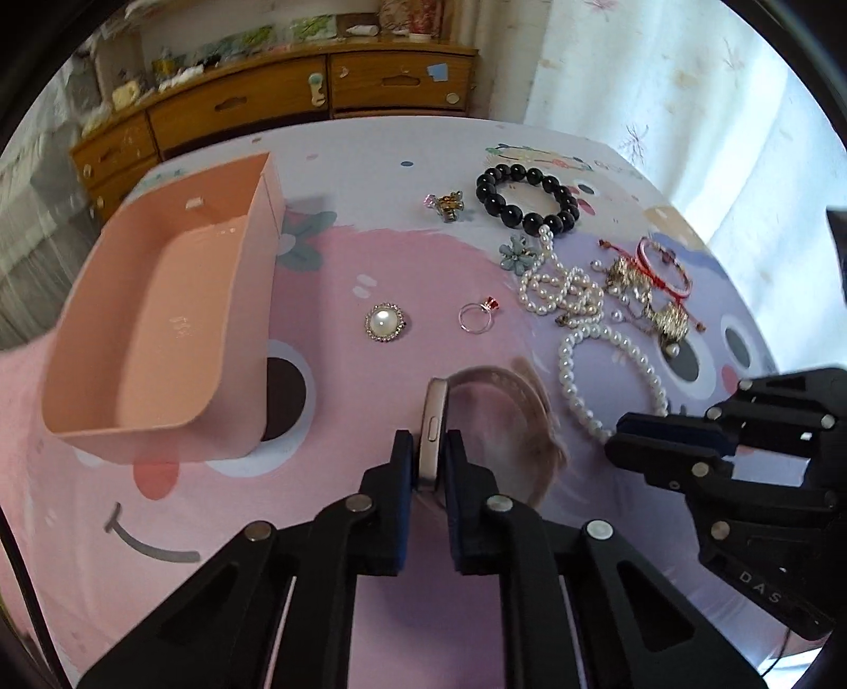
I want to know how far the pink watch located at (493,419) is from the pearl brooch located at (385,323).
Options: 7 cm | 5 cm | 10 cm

7 cm

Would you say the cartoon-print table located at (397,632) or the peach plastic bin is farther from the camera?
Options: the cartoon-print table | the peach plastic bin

the peach plastic bin

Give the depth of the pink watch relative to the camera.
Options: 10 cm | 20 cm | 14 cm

14 cm

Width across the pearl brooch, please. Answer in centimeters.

2 cm

